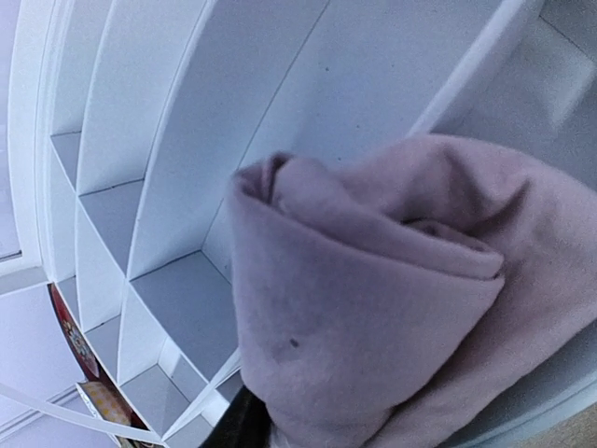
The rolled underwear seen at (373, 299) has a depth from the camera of 5.7 cm.
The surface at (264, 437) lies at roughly 7.0 cm from the camera.
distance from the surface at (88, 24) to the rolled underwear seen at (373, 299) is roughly 18.5 cm
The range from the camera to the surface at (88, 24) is 11.9 cm.
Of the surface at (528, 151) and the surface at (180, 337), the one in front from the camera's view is the surface at (528, 151).
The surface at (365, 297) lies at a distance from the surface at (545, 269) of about 4.3 cm.
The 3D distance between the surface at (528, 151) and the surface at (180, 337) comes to 13.9 cm.
